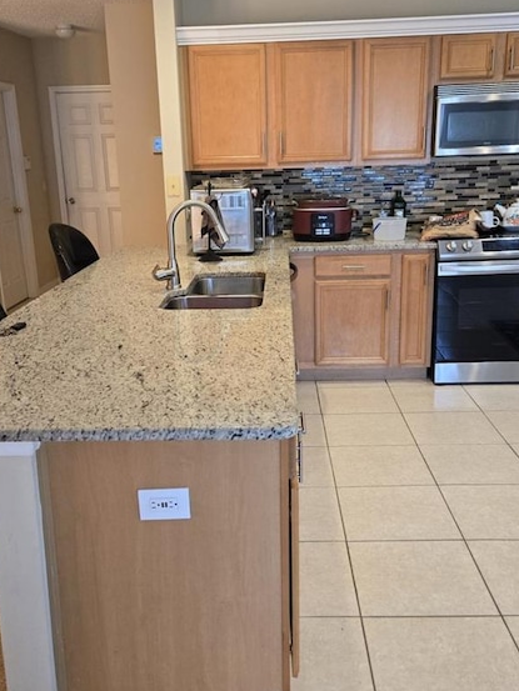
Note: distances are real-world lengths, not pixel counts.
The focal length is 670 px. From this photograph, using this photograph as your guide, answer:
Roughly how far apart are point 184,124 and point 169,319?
215 centimetres

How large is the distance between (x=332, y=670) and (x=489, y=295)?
264 cm

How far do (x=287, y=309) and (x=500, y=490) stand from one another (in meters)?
1.25

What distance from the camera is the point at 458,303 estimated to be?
3939 millimetres

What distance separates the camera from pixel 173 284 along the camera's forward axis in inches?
108

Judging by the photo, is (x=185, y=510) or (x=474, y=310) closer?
(x=185, y=510)

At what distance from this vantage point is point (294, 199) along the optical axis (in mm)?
4446

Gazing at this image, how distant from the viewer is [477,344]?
3990 mm

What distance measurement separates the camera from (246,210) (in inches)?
138

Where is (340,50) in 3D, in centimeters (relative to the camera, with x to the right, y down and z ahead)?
(48, -175, 396)

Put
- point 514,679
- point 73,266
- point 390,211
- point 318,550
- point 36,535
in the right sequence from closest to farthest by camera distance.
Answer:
point 36,535, point 514,679, point 318,550, point 73,266, point 390,211

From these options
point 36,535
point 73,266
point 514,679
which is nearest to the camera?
point 36,535

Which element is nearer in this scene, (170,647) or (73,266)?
(170,647)

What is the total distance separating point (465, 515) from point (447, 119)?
8.05ft

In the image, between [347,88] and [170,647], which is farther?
[347,88]

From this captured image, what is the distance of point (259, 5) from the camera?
411 cm

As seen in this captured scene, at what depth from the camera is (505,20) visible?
3837 millimetres

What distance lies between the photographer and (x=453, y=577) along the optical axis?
7.33 feet

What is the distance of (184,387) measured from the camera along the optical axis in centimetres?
156

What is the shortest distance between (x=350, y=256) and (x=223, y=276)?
1.21 metres

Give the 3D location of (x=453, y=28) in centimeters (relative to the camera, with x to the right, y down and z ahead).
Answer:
(112, -184, 387)

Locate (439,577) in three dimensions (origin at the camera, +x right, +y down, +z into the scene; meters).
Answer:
(0.60, 0.78, 2.24)

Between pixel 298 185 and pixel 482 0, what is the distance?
5.08 ft
